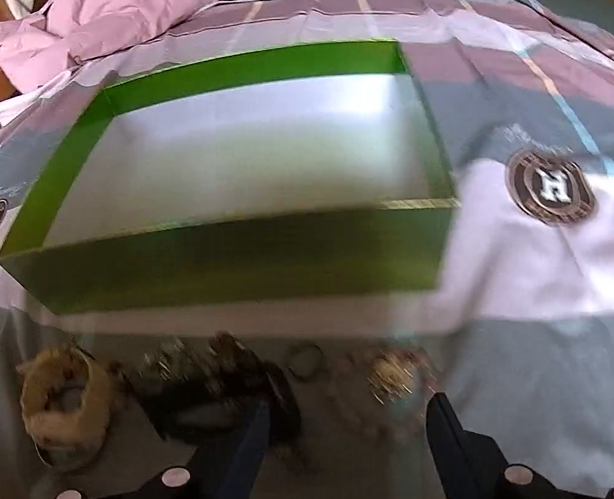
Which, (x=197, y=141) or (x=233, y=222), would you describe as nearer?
(x=233, y=222)

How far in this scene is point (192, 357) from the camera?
20.8 cm

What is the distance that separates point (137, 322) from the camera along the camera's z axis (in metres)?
0.228

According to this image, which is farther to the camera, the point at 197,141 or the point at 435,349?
the point at 197,141

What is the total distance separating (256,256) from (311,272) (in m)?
0.032

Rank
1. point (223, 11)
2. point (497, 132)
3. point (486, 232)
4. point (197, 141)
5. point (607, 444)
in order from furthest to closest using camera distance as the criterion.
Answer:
point (223, 11), point (197, 141), point (497, 132), point (486, 232), point (607, 444)

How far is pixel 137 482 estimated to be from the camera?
165 millimetres

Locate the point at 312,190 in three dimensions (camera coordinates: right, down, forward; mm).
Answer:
(4, -43, 279)

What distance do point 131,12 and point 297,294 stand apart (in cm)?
68.4

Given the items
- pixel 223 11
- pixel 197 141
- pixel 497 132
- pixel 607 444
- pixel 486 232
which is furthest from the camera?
pixel 223 11

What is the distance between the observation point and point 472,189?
0.259 meters

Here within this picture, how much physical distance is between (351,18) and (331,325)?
0.519 metres

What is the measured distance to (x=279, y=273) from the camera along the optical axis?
0.663ft

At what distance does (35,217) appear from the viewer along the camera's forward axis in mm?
229

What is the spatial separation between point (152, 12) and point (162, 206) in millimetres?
548

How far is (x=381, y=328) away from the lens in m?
0.204

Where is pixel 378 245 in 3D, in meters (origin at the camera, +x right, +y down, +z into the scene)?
(0.034, -0.002, 0.183)

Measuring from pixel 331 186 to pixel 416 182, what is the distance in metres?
0.062

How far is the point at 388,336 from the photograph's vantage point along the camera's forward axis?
7.90 inches

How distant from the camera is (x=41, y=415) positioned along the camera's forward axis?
0.158 meters

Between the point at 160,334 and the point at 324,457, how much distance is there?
124mm

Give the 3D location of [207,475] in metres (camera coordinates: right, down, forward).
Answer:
(-0.023, 0.048, 0.071)
